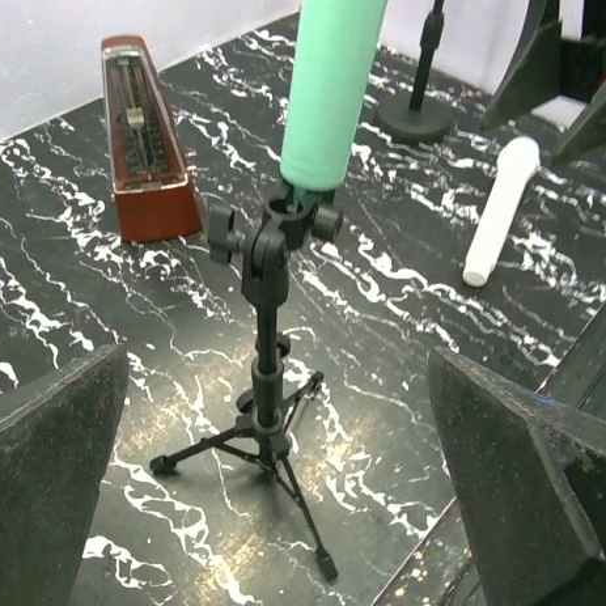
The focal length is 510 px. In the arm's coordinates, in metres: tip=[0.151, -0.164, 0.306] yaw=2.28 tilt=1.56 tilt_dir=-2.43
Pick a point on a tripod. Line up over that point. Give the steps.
Tripod: at (265, 304)
Where the gripper would land: (269, 570)
Gap right in the image ~ -0.005 m
Gap up in the image ~ 0.066 m
Image right, in the arm's axes = (cos(yaw), sin(yaw)) = (cos(2.28), sin(2.28)) = (-0.651, 0.759)
Image up, in the arm's axes = (-sin(yaw), cos(yaw)) = (-0.759, -0.651)
Move = gap right * image right + gap up * image up = -0.005 * (-0.651, 0.759) + 0.066 * (-0.759, -0.651) = (-0.047, -0.047) m
New position = tip + move = (0.151, -0.164) + (-0.047, -0.047) = (0.104, -0.211) m
Length of the move = sqrt((-0.047)**2 + (-0.047)**2) = 0.066 m
Lined up before the move (within 0.02 m)? 0.066 >= 0.02, so no
